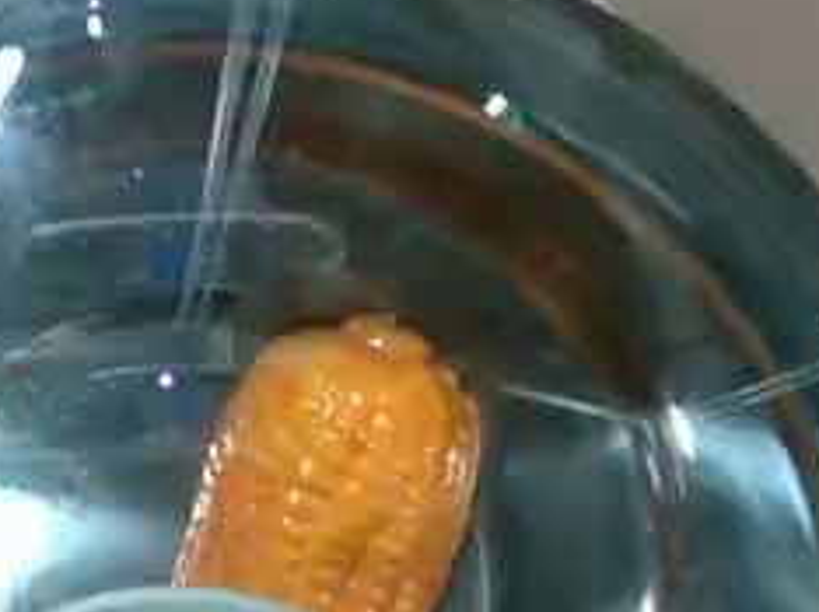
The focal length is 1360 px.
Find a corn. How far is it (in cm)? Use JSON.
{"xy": [334, 480], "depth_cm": 24.1}
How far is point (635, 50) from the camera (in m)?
0.191
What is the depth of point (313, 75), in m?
0.206
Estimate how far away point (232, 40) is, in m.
0.201
